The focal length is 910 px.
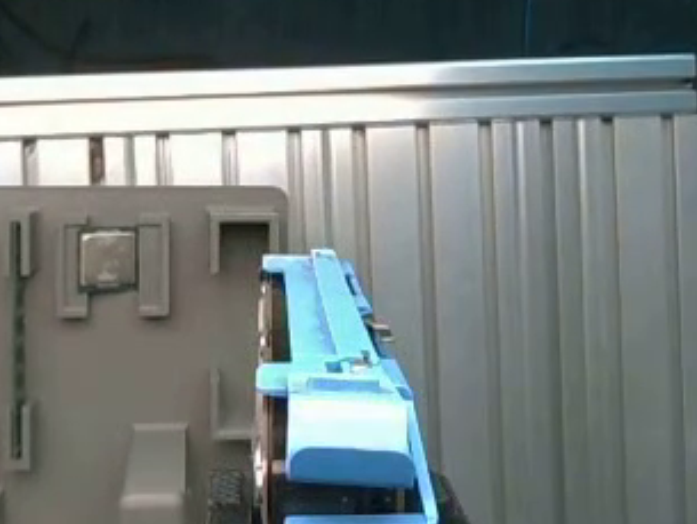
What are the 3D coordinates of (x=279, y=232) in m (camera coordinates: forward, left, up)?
(0.537, 0.041, 0.018)

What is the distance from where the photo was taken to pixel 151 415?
543mm

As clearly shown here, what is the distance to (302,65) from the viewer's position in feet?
4.519

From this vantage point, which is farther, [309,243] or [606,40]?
[606,40]

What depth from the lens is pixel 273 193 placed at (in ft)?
1.780

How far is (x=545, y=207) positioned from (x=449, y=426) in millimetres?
149

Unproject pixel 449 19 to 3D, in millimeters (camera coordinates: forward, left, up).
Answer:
(1405, -158, 381)

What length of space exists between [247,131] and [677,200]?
27.7 cm

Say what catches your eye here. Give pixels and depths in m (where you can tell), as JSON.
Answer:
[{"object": "grey holder", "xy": [122, 376], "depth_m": 0.538}, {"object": "disk", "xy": [323, 330]}]

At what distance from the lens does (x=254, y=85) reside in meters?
0.542

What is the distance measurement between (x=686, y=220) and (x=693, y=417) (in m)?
0.126

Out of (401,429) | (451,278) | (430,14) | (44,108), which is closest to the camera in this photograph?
(401,429)

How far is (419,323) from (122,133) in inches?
8.52

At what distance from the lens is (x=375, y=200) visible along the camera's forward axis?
561 millimetres

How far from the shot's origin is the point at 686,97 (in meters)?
0.583

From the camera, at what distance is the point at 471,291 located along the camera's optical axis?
0.576 meters

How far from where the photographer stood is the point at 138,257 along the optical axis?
0.527 metres

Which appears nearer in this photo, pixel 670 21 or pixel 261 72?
pixel 261 72
